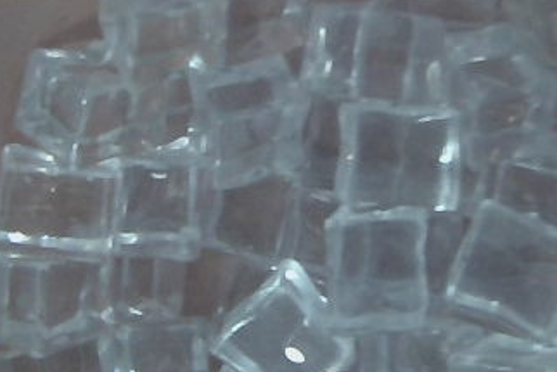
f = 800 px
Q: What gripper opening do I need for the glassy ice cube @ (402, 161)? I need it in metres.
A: 0.025 metres
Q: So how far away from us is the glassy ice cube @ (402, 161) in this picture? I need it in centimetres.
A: 17.2 centimetres
